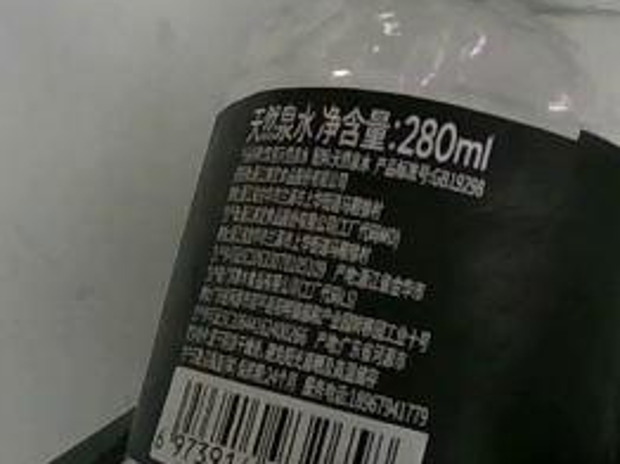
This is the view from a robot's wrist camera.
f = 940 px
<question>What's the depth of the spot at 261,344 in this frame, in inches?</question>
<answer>3.6 inches.</answer>
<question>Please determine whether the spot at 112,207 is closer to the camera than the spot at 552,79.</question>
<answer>No.</answer>
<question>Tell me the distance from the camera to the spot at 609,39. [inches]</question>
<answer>3.9 inches.</answer>
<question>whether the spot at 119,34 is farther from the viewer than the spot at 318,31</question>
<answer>Yes.</answer>
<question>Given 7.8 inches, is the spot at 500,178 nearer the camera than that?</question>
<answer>Yes.</answer>
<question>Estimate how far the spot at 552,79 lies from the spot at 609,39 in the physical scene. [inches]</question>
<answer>0.4 inches.</answer>
